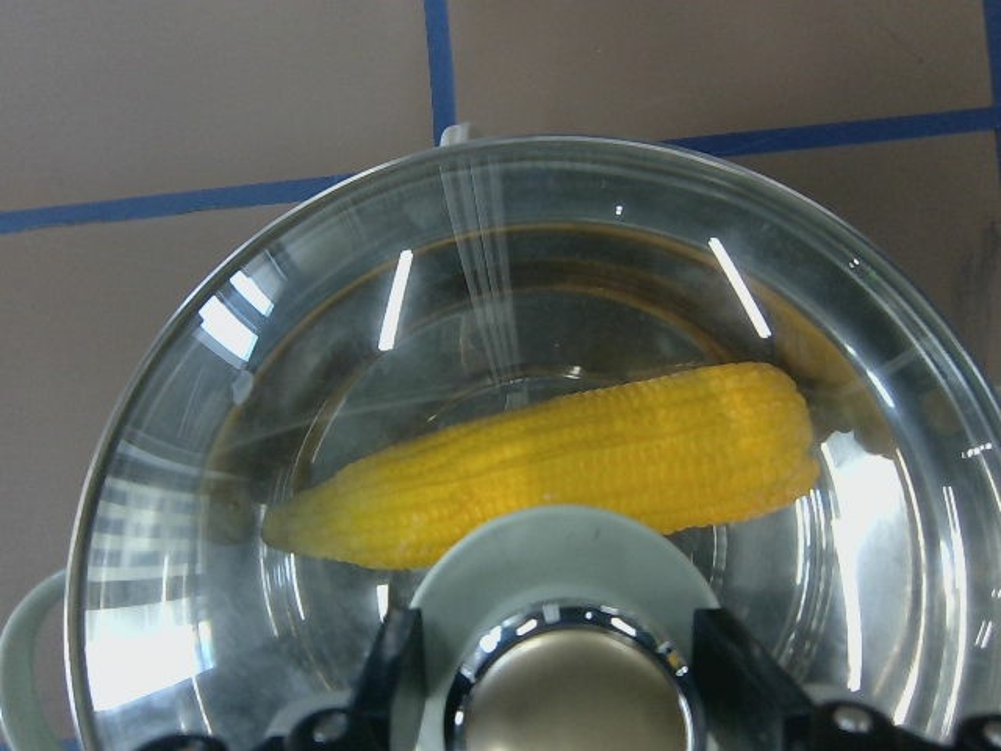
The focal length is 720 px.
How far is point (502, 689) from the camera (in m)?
0.131
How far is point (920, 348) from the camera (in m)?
0.184
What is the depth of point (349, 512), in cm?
22.8
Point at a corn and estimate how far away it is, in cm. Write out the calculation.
Position in the image: (699, 446)
Edge pixels: (264, 523), (810, 428)
Apparent size = √((810 - 264)² + (523 - 428)²) = 554 px
Physical size ≈ 17.7 cm
Distance = focal length · physical size / apparent size = 720 · 17.7 / 554 = 23.0 cm
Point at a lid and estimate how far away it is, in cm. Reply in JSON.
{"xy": [466, 282], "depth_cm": 23.6}
